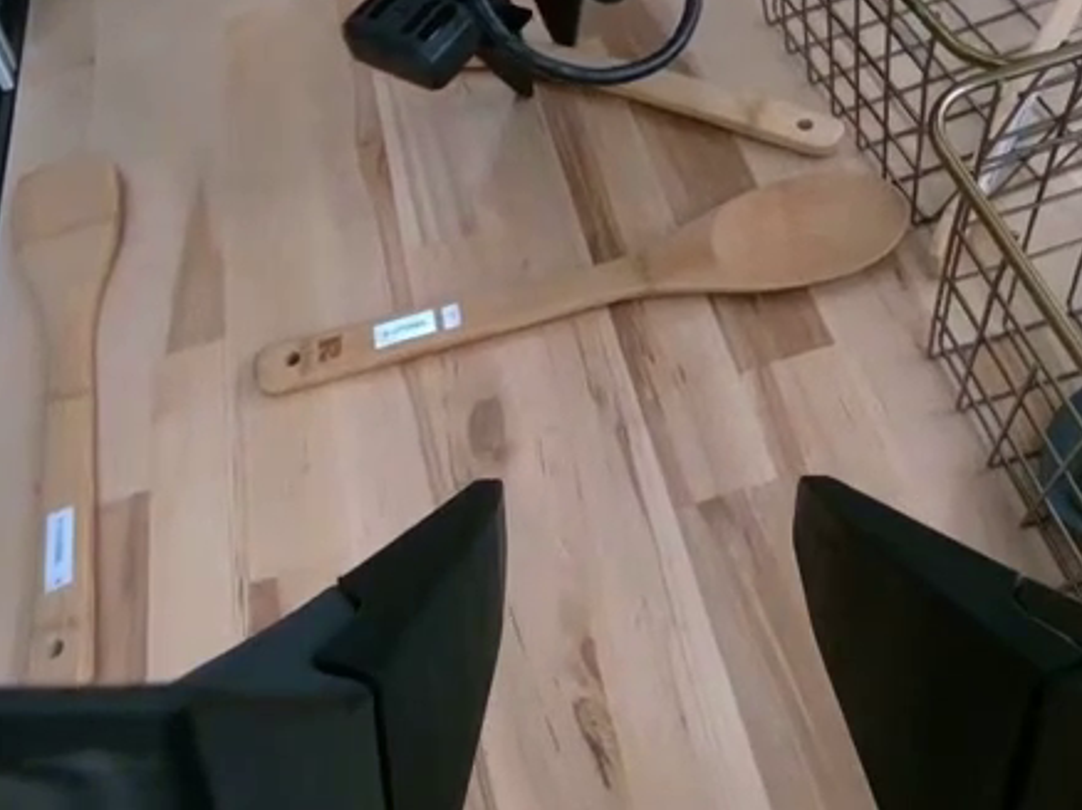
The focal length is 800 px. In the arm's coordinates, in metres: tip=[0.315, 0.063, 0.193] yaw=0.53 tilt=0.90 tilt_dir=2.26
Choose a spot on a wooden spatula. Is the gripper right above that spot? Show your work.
Wooden spatula: at (815, 224)
Spot straight below the gripper: (733, 704)
Offset right in the picture ≈ 0.055 m
Offset up in the picture ≈ 0.205 m
Picture right, in the arm's axes = (cos(yaw), sin(yaw)) = (cos(0.53), sin(0.53)) = (0.863, 0.506)
Picture up, in the arm's axes = (-sin(yaw), cos(yaw)) = (-0.506, 0.863)
Move = offset right × picture right + offset up × picture up = 0.055 × (0.863, 0.506) + 0.205 × (-0.506, 0.863) = (-0.056, 0.205) m
New position = tip + move = (0.315, 0.063) + (-0.056, 0.205) = (0.259, 0.268) m
Length of the move = √((-0.056)² + 0.205²) = 0.213 m
Lined up (within 0.02 m)? 0.213 ≥ 0.02, so no
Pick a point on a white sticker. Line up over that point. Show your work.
White sticker: at (63, 518)
Spot straight below the gripper: (733, 704)
Offset right in the picture ≈ -0.285 m
Offset up in the picture ≈ 0.080 m
Picture right, in the arm's axes = (cos(yaw), sin(yaw)) = (cos(0.53), sin(0.53)) = (0.863, 0.506)
Picture up, in the arm's axes = (-sin(yaw), cos(yaw)) = (-0.506, 0.863)
Move = offset right × picture right + offset up × picture up = -0.285 × (0.863, 0.506) + 0.080 × (-0.506, 0.863) = (-0.286, -0.075) m
New position = tip + move = (0.315, 0.063) + (-0.286, -0.075) = (0.029, -0.012) m
Length of the move = √((-0.286)² + (-0.075)²) = 0.296 m
Lined up already (within 0.02 m)? 0.296 ≥ 0.02, so no
